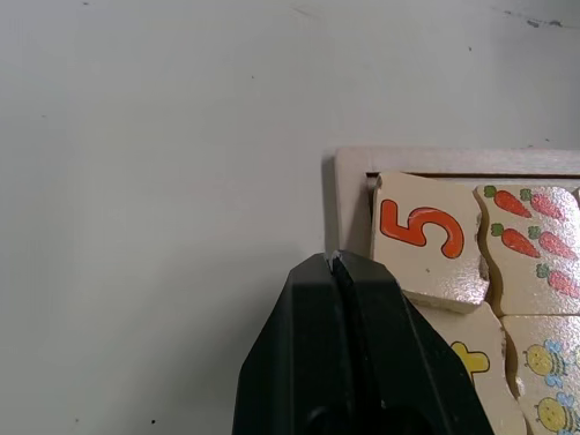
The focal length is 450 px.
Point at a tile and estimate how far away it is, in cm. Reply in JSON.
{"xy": [425, 218], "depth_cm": 11.9}
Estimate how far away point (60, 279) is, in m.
0.11
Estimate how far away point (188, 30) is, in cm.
14.5
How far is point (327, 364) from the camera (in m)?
0.06
